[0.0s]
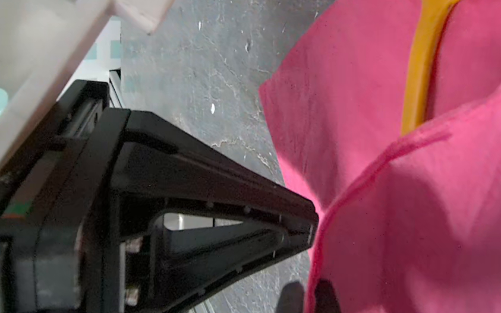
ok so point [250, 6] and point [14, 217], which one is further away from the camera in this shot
point [250, 6]
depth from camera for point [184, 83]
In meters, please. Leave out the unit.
0.347
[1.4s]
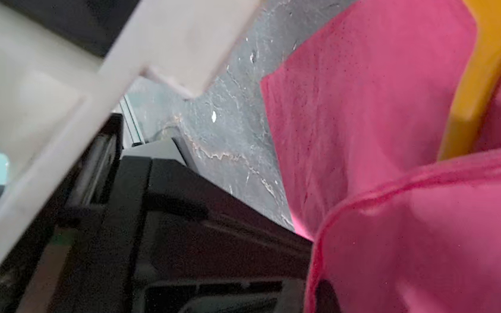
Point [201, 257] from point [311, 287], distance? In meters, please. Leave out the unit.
0.036
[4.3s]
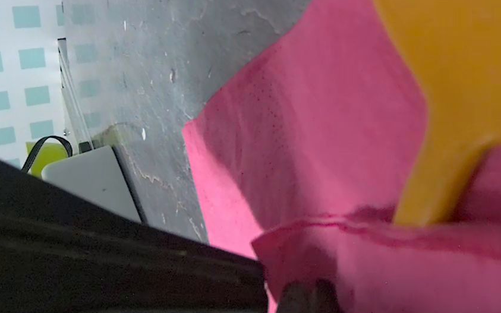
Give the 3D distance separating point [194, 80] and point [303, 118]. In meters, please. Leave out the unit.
0.074
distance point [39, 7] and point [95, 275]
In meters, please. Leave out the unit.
0.591
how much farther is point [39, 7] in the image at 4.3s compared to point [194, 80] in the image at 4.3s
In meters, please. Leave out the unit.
0.416
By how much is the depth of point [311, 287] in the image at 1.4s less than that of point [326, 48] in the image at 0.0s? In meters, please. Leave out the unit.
0.067
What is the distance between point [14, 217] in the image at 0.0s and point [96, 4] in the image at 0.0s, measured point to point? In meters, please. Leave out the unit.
0.052
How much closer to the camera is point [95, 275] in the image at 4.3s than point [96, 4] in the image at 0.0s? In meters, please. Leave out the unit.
0.023
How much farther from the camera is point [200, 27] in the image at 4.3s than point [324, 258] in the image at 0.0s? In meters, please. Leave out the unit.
0.037
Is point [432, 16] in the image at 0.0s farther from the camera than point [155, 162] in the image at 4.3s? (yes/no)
No.
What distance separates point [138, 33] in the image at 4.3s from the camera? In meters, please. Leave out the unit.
0.213
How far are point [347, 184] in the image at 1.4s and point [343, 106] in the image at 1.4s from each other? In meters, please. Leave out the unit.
0.026
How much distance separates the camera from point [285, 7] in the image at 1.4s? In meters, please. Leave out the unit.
0.167
